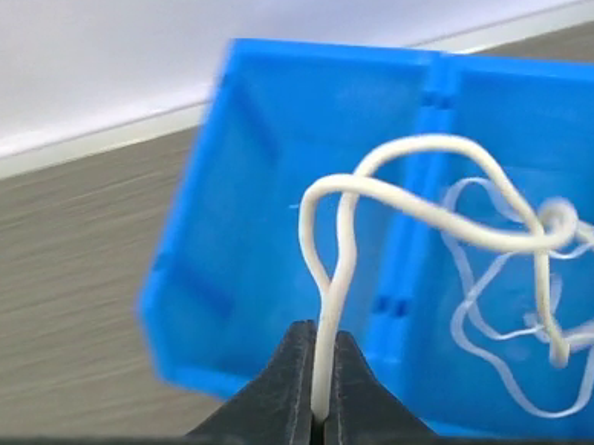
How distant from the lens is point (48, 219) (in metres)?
0.547

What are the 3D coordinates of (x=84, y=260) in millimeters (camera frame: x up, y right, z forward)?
(-33, -180, 519)

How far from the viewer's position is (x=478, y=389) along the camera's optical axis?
39.2 centimetres

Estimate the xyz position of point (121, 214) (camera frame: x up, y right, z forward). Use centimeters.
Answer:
(0.6, -15.1, 53.0)

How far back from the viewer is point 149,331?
0.369 metres

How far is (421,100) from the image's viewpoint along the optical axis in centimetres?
37.7

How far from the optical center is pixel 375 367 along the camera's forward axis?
0.313 m

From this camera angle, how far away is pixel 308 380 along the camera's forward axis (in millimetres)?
105

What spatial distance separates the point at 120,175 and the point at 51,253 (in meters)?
0.090

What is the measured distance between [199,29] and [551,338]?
36.2 centimetres

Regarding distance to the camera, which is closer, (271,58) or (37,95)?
(271,58)

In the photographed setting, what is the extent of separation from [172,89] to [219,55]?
59mm

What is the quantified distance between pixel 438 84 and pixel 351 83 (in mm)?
66

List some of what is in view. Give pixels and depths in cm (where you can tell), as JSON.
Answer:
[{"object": "blue bin", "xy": [262, 211], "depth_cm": 48.6}, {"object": "looped white cable", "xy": [515, 224]}]

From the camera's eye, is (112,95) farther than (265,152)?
Yes

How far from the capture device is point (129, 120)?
0.576m

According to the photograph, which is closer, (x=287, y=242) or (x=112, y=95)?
(x=287, y=242)

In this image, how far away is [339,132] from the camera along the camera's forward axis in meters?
0.472
